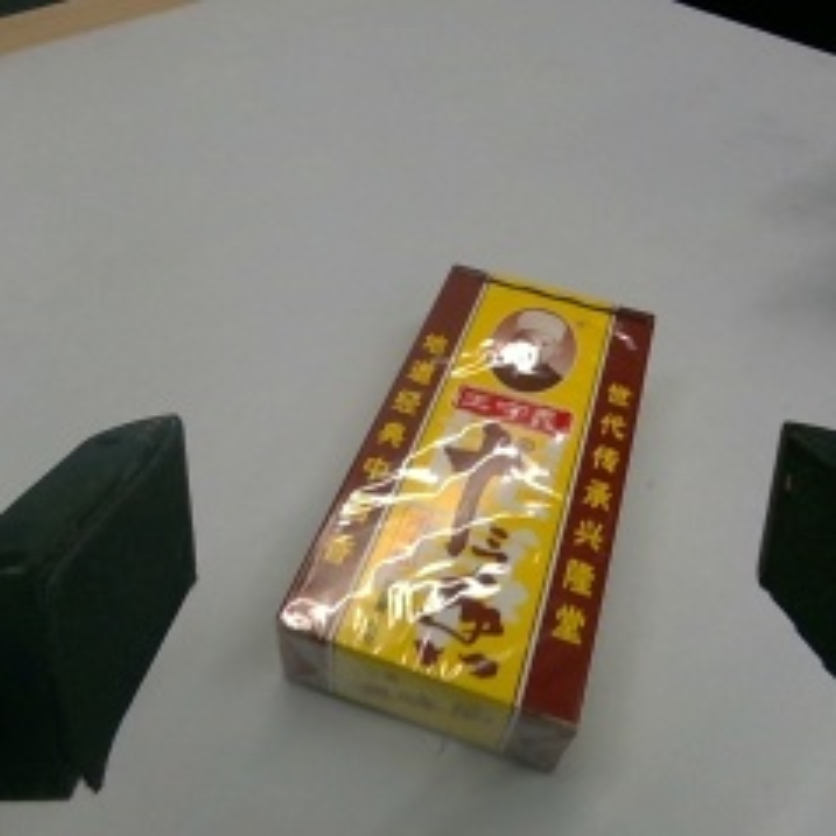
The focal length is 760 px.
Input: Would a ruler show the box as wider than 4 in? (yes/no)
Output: No.
